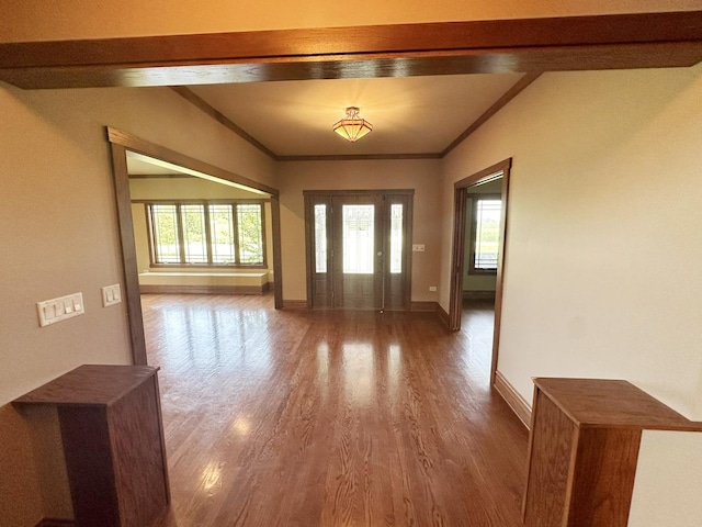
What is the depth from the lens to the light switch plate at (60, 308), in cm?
144.5
